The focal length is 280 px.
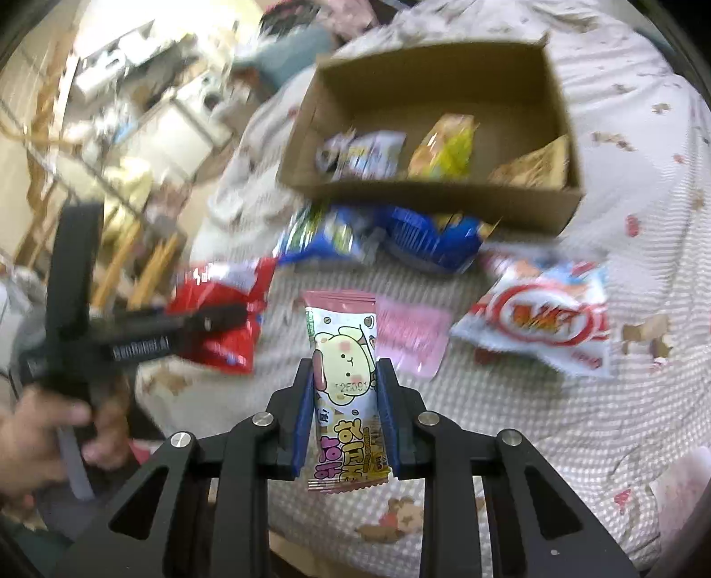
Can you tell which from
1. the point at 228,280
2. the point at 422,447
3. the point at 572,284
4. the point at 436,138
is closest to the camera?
the point at 422,447

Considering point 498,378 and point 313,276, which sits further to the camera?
point 313,276

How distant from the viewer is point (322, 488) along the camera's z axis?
9.9cm

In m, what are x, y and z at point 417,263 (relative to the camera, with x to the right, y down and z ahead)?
(0.051, -0.021, 0.223)

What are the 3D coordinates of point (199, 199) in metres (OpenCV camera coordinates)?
(-1.196, -0.700, 1.816)

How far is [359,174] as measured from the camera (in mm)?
273

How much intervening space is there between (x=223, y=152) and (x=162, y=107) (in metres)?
0.834

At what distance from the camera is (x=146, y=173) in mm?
1576

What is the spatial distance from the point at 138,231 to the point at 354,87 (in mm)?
1585

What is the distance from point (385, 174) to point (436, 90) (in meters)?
0.144

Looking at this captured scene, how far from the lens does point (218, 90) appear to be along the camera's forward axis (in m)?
2.078

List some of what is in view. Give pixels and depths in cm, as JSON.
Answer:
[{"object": "slim pink cartoon-printed packet", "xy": [343, 384], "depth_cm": 10.6}]

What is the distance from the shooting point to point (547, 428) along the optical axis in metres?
0.140

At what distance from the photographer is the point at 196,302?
187mm

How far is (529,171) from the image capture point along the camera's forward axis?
0.613 ft

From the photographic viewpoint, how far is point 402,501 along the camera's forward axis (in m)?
0.143

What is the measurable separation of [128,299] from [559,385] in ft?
5.947

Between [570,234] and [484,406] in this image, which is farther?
[570,234]
